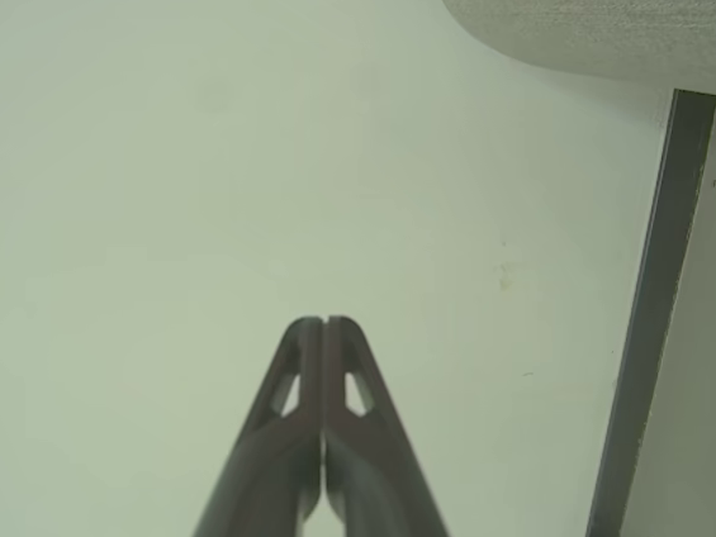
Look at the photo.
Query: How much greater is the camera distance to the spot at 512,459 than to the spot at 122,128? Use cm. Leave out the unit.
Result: 22.6
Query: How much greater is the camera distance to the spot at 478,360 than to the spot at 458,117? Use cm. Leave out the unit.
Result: 11.2
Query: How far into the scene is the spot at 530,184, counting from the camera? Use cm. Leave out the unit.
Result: 64.3
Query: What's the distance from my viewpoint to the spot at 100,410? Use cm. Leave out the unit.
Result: 65.8
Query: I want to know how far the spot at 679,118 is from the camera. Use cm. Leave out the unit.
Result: 63.9
